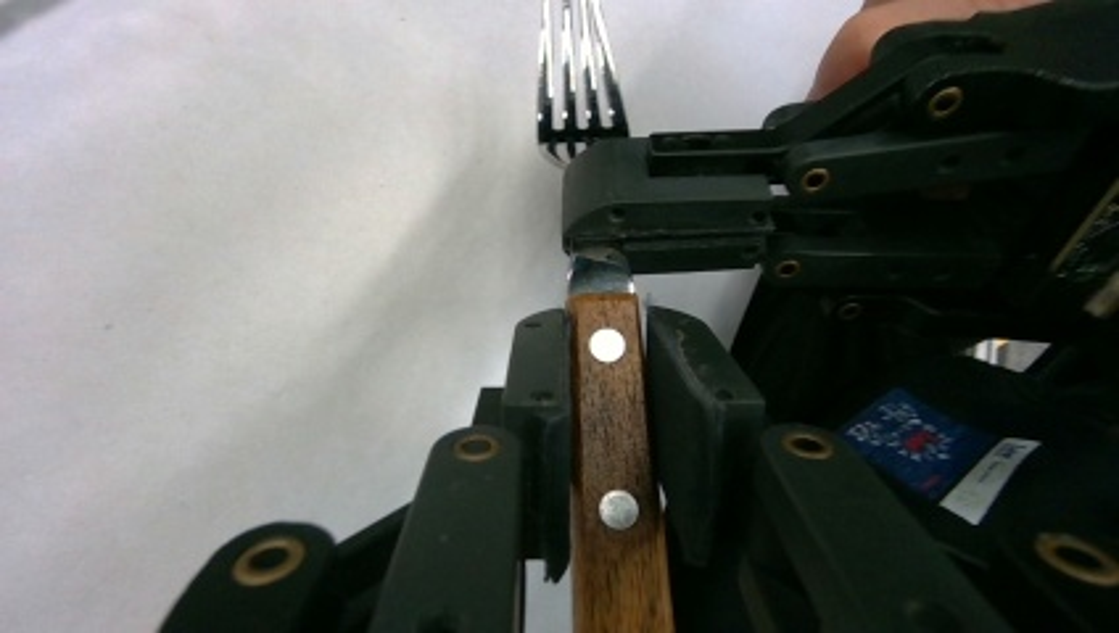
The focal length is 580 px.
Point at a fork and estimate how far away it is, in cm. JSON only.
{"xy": [592, 112], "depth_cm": 13.3}
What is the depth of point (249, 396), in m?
0.14
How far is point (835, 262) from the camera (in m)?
0.12
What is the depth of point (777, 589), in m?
0.06
